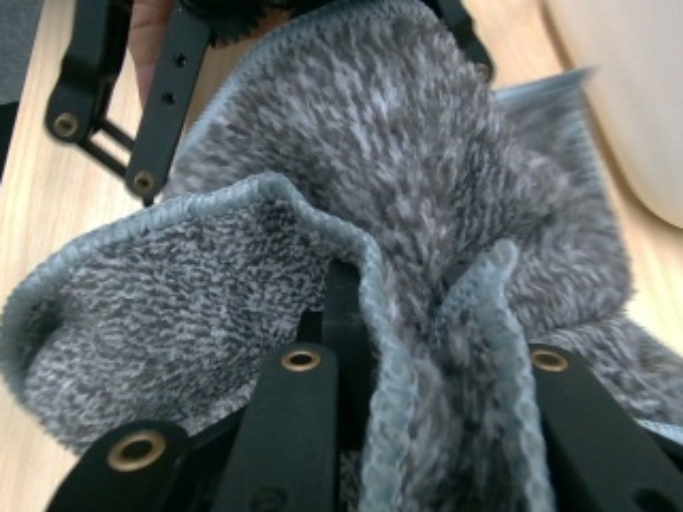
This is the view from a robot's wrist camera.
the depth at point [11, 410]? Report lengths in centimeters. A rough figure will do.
15 cm
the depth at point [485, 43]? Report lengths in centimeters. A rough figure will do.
23 cm
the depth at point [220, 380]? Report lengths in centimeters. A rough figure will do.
10 cm
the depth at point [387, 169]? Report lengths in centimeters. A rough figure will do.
10 cm
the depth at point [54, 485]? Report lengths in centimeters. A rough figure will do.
14 cm
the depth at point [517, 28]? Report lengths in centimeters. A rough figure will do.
24 cm
